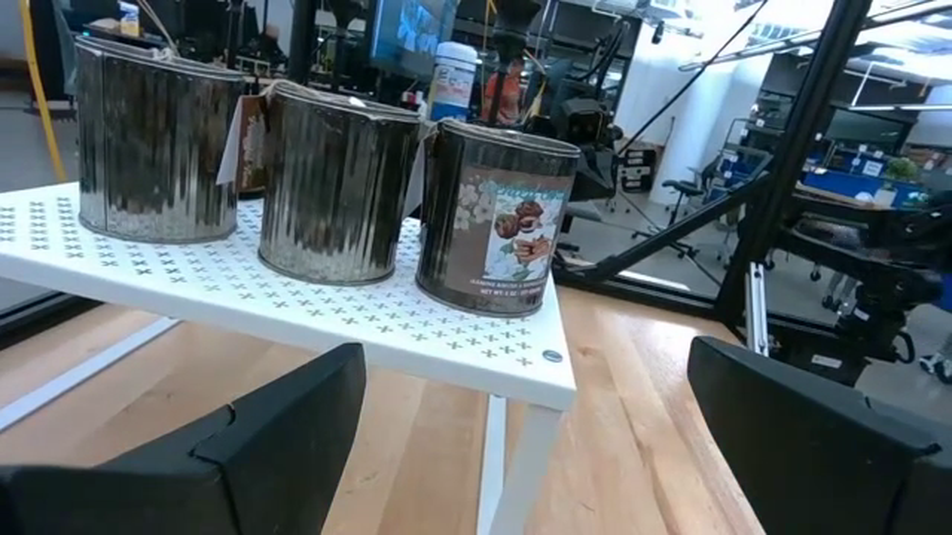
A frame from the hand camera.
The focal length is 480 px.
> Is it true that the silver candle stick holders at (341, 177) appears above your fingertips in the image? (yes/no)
Yes.
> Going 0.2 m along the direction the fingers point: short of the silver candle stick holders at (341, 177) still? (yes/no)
No.
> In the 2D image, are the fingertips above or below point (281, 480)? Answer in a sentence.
In the 2D image, the fingertips are above point (281, 480).
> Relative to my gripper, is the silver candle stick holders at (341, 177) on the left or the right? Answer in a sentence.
Aligning the TCP with the silver candle stick holders at (341, 177) requires a shift to the left.
